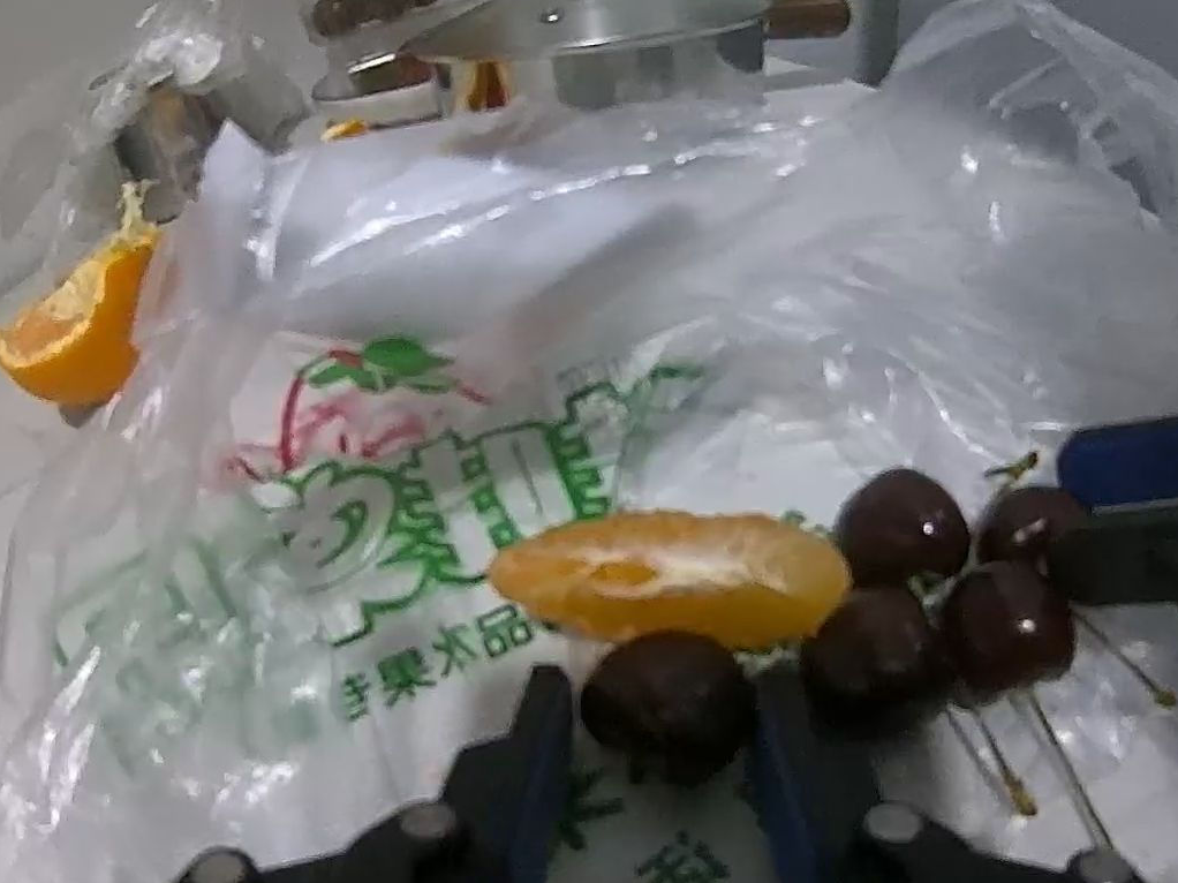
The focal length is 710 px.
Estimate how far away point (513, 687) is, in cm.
13.8
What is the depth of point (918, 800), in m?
0.117
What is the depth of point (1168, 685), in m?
0.123
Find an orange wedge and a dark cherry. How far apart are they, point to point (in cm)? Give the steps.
Orange wedge: pixel (732, 578), depth ≈ 11.9 cm
Dark cherry: pixel (669, 697), depth ≈ 10.8 cm
Offset across the image ≈ 2.1 cm
Depth offset = 11.9 - 10.8 = 1.1 cm
Straight-line distance = √(offset across the image² + depth offset²) = √(2.1² + 1.1²) = 2.4 cm
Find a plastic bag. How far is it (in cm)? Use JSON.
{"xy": [253, 641], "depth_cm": 13.2}
